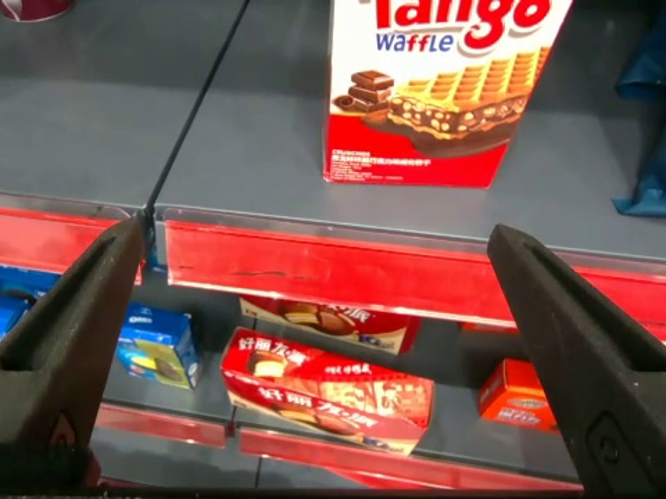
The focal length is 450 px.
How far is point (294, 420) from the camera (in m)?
0.558
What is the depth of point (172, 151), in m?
0.299
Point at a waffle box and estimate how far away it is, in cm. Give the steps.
Position in the image: (437, 60)
Endpoints: (330, 93), (529, 93)
Apparent size = 529 - 330 = 199 px
Actual size ~ 9.6 cm
Distance from the camera = focal length * actual size / apparent size = 450 * 9.6 / 199 = 21.7 cm
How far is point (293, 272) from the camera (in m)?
0.262
